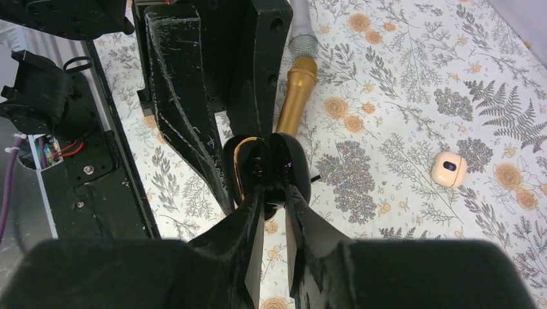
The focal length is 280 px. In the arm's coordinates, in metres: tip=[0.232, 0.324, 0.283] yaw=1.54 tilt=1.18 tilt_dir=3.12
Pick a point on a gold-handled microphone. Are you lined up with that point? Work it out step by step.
Gold-handled microphone: at (302, 73)
Spot straight below the gripper: (278, 225)
Offset right in the image ≈ 0.039 m
Offset up in the image ≈ 0.229 m
Image right, in the arm's axes = (cos(yaw), sin(yaw)) = (cos(1.54), sin(1.54)) = (0.031, 1.000)
Image up, in the arm's axes = (-sin(yaw), cos(yaw)) = (-1.000, 0.031)
Move = offset right × image right + offset up × image up = 0.039 × (0.031, 1.000) + 0.229 × (-1.000, 0.031) = (-0.228, 0.046) m
Goal = tip + move = (0.232, 0.324) + (-0.228, 0.046) = (0.004, 0.370) m
Length of the move = √((-0.228)² + 0.046²) = 0.233 m
Lined up (within 0.02 m)? 0.233 ≥ 0.02, so no
